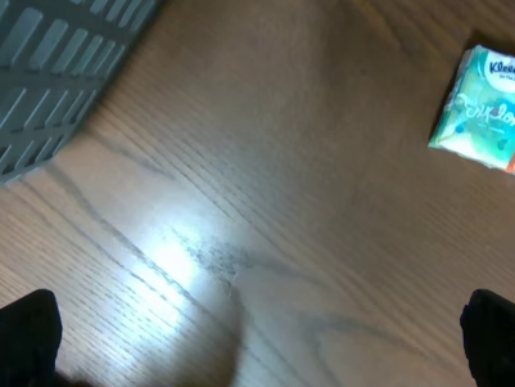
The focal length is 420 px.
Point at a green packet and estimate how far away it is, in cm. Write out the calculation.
Pixel: (483, 124)
Opposite edges: (470, 158), (508, 56)
Apparent size = sqrt((508 - 470)^2 + (158 - 56)^2) = 109 px
Actual size ≈ 7.3 cm
Depth = focal length * actual size / apparent size = 420 * 7.3 / 109 = 28.1 cm
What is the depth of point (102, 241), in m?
0.34
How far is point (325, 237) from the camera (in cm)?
32.9
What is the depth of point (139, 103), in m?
0.33
